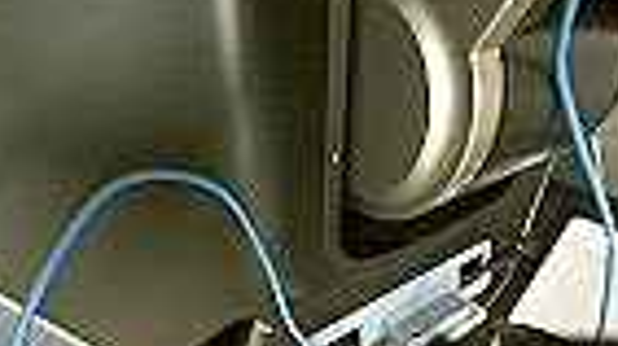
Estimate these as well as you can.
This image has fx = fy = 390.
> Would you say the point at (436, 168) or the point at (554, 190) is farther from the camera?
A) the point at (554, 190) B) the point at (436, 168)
A
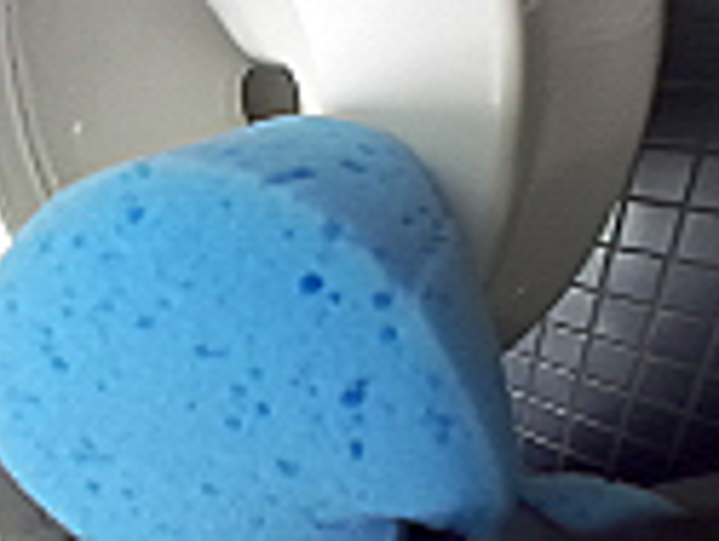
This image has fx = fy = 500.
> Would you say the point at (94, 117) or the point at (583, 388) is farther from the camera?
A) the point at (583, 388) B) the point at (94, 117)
A
